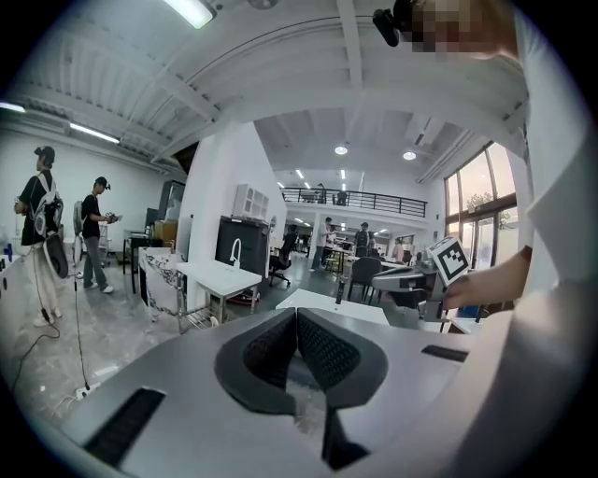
real distance the point at column 204, row 307 to the point at column 361, row 175	804 centimeters
foreground pick, the point at column 189, row 307 vs the point at column 356, row 138	The point at column 189, row 307
the point at column 355, row 214 depth estimate	625 centimeters
distance from camera to the point at column 361, row 175	664 centimeters
the point at column 325, row 277 farther than the point at column 250, row 256 by	201 centimeters
